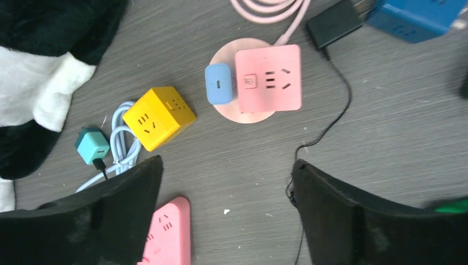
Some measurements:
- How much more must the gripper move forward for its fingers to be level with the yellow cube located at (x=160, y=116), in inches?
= 4.7
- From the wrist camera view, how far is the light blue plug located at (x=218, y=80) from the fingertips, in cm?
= 12.5
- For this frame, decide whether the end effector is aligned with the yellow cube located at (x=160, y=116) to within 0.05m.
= No.
